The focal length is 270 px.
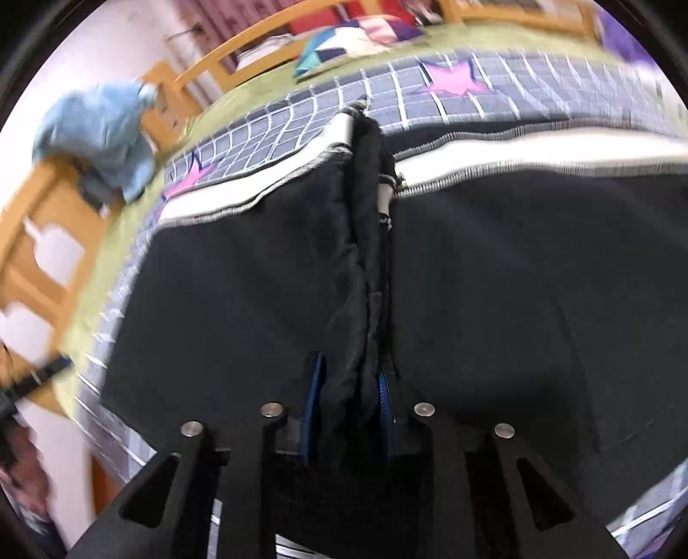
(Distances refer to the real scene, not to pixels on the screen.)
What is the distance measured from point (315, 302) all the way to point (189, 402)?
10.8 centimetres

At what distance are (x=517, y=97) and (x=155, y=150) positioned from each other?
1153mm

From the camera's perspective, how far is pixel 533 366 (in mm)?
92

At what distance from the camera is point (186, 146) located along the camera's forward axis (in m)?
0.648

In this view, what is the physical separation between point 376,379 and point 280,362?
58mm

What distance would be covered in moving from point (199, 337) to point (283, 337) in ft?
0.227

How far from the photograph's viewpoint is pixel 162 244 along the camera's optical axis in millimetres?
228

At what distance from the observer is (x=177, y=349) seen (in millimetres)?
160

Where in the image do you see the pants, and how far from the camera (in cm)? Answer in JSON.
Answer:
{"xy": [366, 267], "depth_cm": 12.4}

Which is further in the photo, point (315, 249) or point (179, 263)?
point (179, 263)

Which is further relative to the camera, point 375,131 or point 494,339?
point 375,131

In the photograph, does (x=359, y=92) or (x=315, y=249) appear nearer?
(x=315, y=249)

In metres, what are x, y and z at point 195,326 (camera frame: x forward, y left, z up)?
(0.163, 0.109, -0.024)

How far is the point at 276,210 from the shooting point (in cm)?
16.9

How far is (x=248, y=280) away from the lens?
6.37 inches

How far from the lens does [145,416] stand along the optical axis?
5.54 inches

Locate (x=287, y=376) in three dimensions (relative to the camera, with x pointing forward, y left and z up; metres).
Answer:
(0.128, 0.031, -0.043)

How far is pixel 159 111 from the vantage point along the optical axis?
2.483 feet
